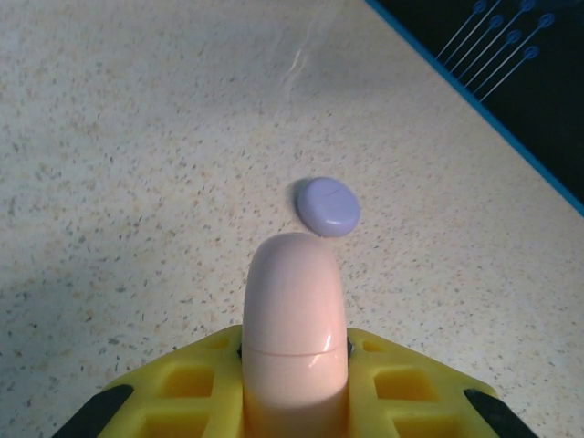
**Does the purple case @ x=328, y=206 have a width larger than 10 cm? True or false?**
False

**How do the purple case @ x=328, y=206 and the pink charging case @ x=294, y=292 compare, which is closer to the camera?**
The pink charging case

